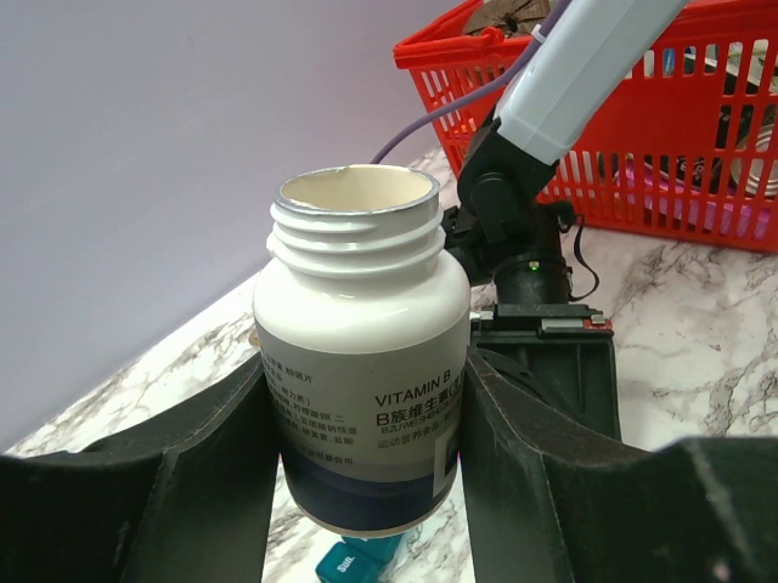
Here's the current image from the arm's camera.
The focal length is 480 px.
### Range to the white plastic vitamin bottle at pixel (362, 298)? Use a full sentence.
The camera is separated from the white plastic vitamin bottle at pixel (362, 298) by 9.2 cm.

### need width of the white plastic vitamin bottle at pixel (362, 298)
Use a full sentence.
In reality, the white plastic vitamin bottle at pixel (362, 298) is 4.6 cm wide.

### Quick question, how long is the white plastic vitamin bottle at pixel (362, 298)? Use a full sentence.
Measured along its longest side, the white plastic vitamin bottle at pixel (362, 298) is about 9.1 cm.

